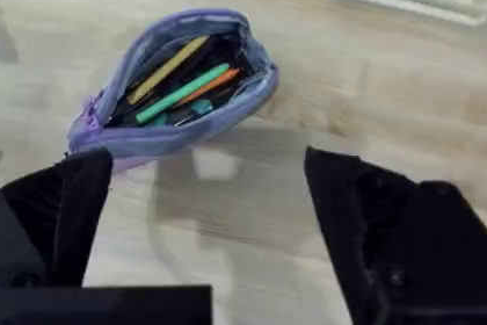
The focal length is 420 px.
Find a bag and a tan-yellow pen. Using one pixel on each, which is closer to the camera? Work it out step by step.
Bag: pixel (137, 144), depth ≈ 37.4 cm
Tan-yellow pen: pixel (162, 72), depth ≈ 42.6 cm
Depths: 37.4 < 42.6
Answer: bag
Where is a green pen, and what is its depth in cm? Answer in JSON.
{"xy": [168, 101], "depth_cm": 41.7}
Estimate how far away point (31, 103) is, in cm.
46.3
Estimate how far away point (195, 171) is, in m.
0.461
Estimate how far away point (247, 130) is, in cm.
46.6
